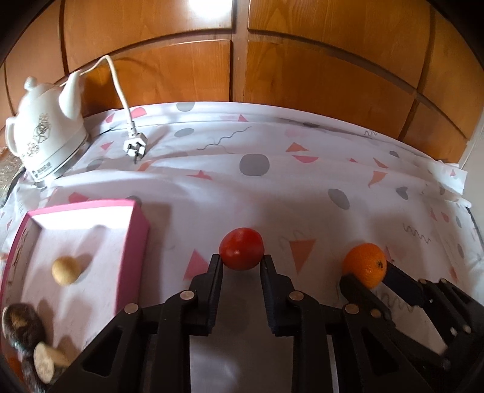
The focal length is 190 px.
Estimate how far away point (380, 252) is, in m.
0.11
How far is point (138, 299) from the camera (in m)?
0.11
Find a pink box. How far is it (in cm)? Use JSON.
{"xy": [137, 230], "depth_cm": 12.2}
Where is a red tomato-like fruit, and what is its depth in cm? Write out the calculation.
Position in the image: (242, 249)
Opposite edges: (221, 259), (262, 240)
Size in the image = sqrt((262 - 221)**2 + (259 - 240)**2) = 45 px
Physical size ~ 2.9 cm
Distance from the camera = focal length * physical size / size in the image = 190 * 2.9 / 45 = 12.2 cm
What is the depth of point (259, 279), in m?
0.13
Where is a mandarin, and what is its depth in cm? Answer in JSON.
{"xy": [365, 265], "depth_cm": 11.2}
